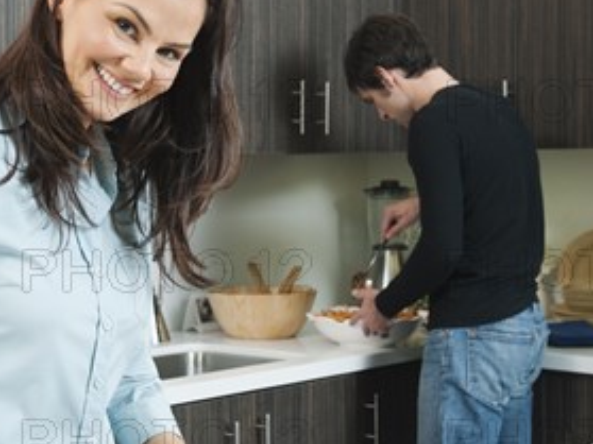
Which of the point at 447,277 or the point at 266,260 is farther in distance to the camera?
the point at 266,260

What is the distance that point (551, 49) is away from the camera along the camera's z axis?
12.8 feet

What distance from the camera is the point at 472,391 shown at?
3.38 metres

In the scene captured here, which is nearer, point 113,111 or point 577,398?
point 113,111

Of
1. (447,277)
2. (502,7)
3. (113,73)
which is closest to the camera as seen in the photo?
(113,73)

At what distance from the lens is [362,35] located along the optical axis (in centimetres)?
353

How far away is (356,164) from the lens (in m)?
4.66

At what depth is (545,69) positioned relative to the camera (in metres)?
3.92

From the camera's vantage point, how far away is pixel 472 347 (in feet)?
11.1

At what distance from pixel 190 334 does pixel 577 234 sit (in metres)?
1.22

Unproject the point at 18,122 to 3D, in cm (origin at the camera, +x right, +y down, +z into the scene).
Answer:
(-32, -11, 163)

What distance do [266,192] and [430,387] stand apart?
1080 mm

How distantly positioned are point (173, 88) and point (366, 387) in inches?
78.2

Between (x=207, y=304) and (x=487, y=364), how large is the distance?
989mm

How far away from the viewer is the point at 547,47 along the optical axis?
392 cm

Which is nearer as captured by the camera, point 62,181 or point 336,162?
point 62,181

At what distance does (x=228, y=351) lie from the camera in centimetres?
376

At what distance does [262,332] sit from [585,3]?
4.06ft

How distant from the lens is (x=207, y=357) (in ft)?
12.5

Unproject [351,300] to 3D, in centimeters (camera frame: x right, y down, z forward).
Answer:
(18, 25, 458)

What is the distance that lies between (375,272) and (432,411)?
703 millimetres

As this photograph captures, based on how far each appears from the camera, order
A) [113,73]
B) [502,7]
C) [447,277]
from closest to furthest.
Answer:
[113,73], [447,277], [502,7]

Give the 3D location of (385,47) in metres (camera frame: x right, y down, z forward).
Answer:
(0.22, -0.42, 3.47)
